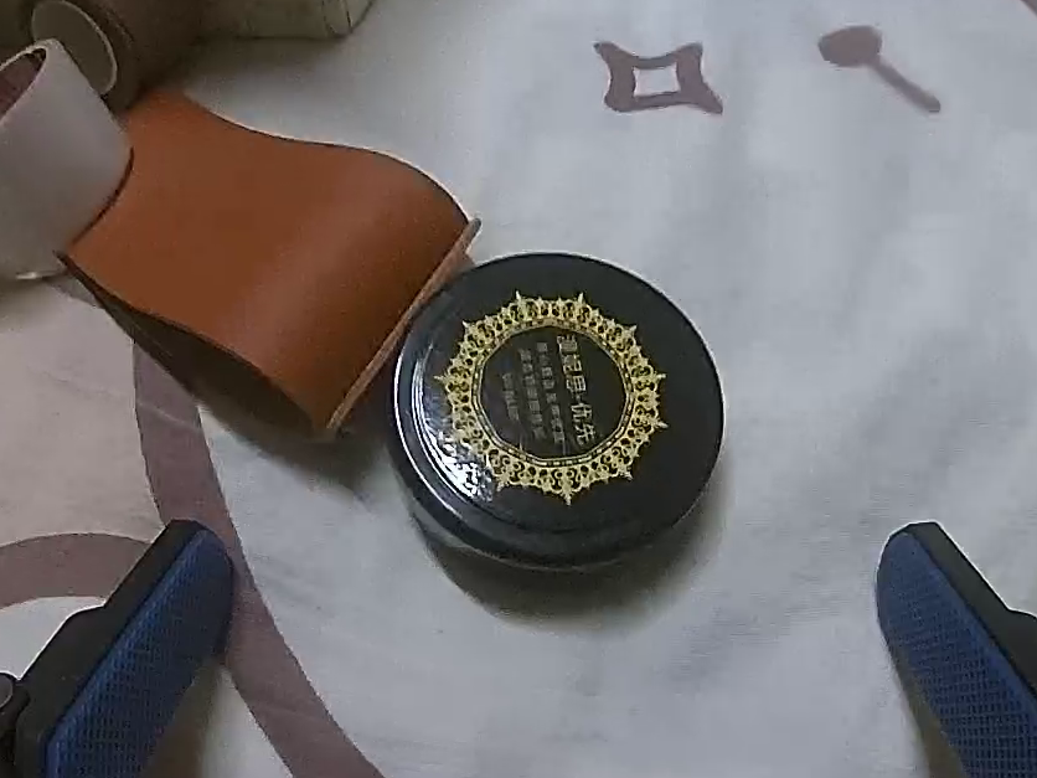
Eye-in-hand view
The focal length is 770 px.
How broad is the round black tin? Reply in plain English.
0.046 metres
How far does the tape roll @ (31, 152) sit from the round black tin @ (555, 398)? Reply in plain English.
roughly 0.105 metres
